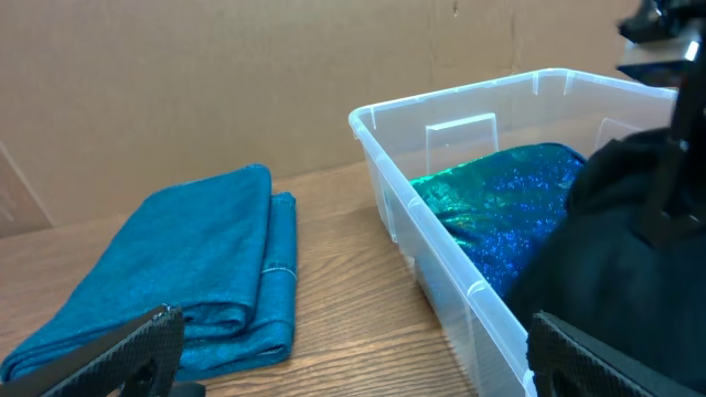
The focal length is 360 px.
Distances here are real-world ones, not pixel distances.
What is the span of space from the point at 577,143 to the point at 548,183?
0.381ft

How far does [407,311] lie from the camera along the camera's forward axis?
31.8cm

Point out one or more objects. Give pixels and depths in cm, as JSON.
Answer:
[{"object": "bin", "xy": [450, 265], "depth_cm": 18.1}]

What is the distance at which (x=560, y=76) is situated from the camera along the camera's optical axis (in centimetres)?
42.2

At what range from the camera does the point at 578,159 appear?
38.1cm

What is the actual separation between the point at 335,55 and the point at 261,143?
183mm

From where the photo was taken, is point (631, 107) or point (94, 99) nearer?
point (631, 107)

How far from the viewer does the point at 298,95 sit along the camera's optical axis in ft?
1.85

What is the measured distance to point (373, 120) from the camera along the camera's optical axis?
41.9 centimetres

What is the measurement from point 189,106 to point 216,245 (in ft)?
0.92

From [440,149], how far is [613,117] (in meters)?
0.18

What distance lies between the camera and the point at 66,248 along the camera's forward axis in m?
0.52

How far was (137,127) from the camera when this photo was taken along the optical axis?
0.54 m

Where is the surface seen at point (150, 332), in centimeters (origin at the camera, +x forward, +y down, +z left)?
(8.1, 3.0, 4.7)

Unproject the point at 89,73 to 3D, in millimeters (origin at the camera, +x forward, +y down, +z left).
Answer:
(499, -178, 374)

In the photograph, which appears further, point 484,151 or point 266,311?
point 484,151

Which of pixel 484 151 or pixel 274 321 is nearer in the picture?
pixel 274 321

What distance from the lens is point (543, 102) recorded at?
446 millimetres
